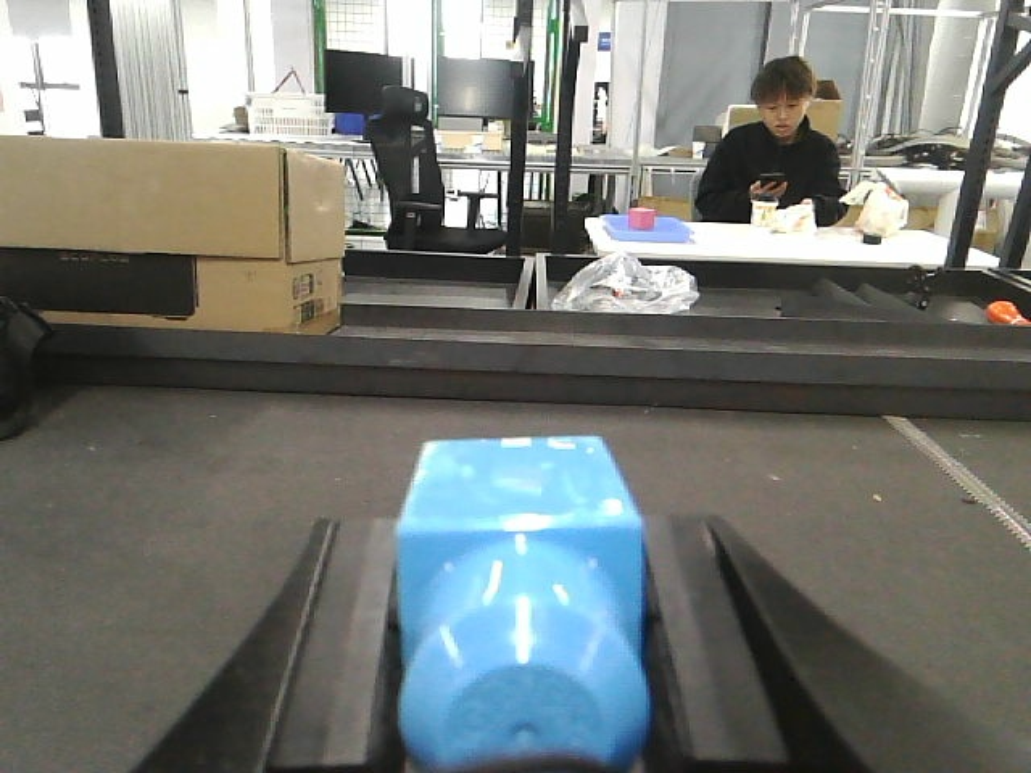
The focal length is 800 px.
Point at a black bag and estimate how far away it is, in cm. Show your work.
Location: (23, 329)
Endpoints: (25, 308), (25, 427)
Size in pixels = 427 - 308 = 119 px
Physical size ≈ 12.7 cm
Distance from the camera = focal length · physical size / size in pixels = 800 · 12.7 / 119 = 85.4 cm
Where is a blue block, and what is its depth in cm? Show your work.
Location: (521, 532)
Endpoints: (398, 605), (643, 601)
Size in pixels = √((643 - 398)² + (605 - 601)²) = 245 px
Physical size ≈ 2.8 cm
Distance from the camera = focal length · physical size / size in pixels = 800 · 2.8 / 245 = 9.1 cm
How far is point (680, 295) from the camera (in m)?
1.633
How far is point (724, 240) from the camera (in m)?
2.156
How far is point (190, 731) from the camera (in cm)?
7.5
